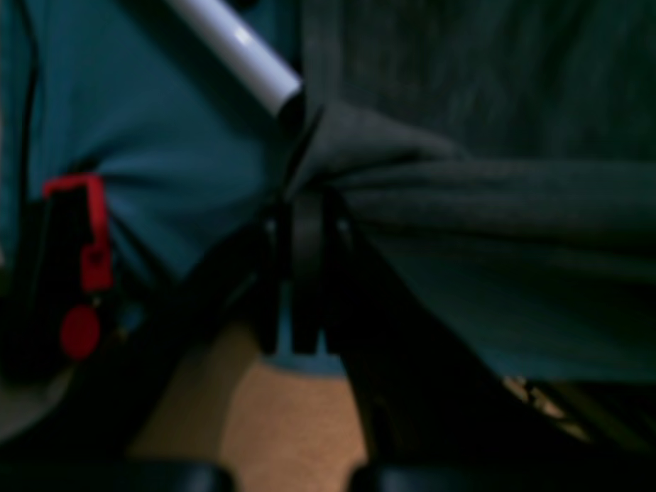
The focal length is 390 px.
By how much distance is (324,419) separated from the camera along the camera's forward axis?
0.949m

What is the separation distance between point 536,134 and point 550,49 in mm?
34

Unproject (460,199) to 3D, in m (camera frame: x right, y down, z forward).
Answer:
(0.050, -0.018, 0.152)

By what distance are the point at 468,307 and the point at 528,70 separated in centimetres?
10.0

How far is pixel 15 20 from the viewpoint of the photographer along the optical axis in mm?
188

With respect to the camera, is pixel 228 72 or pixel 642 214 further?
pixel 228 72

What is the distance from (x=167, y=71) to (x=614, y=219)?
0.202 m

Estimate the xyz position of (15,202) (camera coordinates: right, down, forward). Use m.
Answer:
(-0.162, -0.023, 0.188)

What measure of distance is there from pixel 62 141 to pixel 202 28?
3.69 inches

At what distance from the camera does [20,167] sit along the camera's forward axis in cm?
18.6

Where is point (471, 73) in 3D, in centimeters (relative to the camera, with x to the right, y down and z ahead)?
(5.9, -7.2, 16.6)

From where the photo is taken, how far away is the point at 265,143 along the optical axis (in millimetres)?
176

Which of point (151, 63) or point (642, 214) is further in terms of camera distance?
point (151, 63)

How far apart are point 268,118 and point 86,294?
0.391 ft

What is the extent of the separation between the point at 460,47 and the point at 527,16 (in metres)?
0.028

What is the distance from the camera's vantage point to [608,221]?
0.153 meters

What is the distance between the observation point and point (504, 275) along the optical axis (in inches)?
6.49

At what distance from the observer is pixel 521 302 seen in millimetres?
166

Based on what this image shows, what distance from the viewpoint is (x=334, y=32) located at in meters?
0.167

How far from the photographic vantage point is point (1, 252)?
19.5 centimetres

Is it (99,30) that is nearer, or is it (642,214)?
(642,214)
